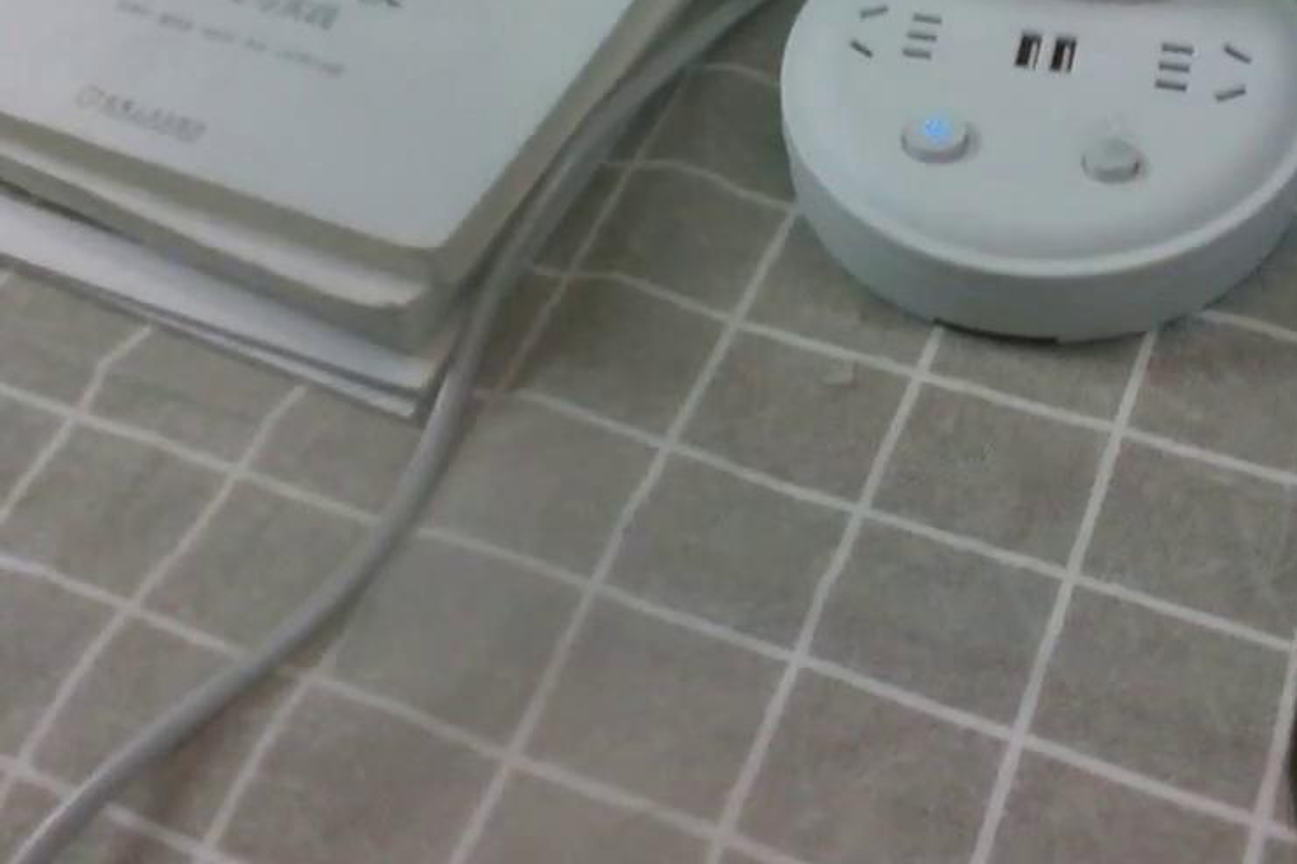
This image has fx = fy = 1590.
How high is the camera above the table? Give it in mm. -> 304 millimeters
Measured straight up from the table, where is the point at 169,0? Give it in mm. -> 31 millimeters
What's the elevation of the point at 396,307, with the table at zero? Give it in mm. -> 24 millimeters
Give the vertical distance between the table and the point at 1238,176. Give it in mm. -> 26 millimeters
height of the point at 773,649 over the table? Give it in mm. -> 0 millimeters
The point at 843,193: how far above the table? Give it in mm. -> 23 millimeters
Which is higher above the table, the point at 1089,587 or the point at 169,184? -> the point at 169,184
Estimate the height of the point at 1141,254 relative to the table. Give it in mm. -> 24 millimeters
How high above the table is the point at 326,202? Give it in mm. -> 34 millimeters
